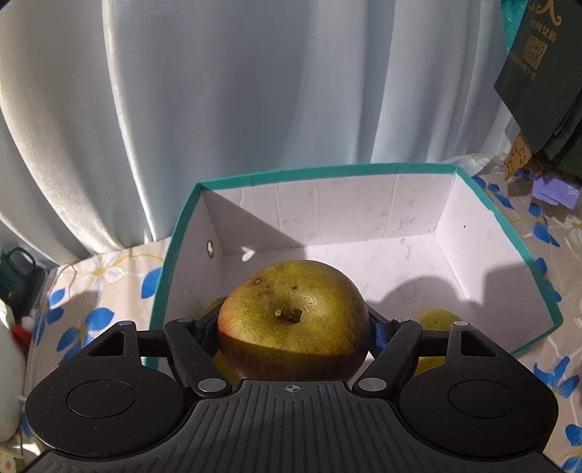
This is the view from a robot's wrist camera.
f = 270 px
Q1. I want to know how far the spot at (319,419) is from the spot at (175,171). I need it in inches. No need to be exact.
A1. roughly 12 in

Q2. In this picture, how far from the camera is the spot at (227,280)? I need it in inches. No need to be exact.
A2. roughly 12 in

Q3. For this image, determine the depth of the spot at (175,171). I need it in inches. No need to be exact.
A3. roughly 12 in

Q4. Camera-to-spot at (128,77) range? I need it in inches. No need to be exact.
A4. roughly 8 in

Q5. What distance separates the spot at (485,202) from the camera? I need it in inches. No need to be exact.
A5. roughly 9 in

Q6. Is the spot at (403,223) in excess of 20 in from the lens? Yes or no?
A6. no

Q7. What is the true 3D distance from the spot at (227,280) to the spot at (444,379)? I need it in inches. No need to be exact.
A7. roughly 11 in

